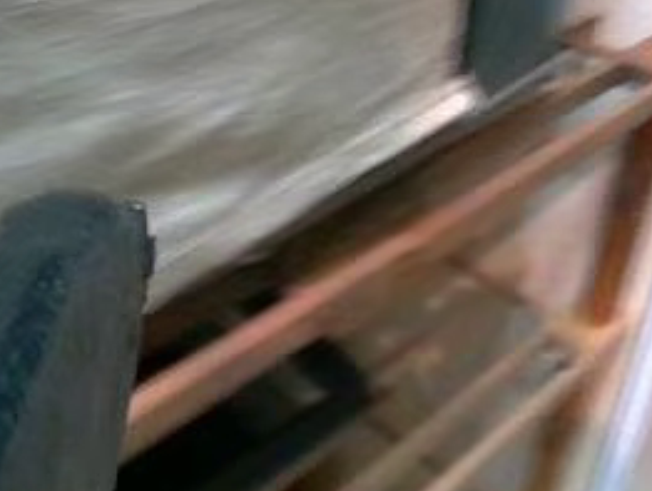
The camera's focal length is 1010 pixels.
> Please tell me the depth of the surface at (155, 424) as seen from the camera. [metres] Digits only.
0.303
> Depth to the surface at (175, 168), please. [metres] Digits only.
0.275
> From this vantage point, how far off is the surface at (481, 302), in metres? Digits only.
0.624
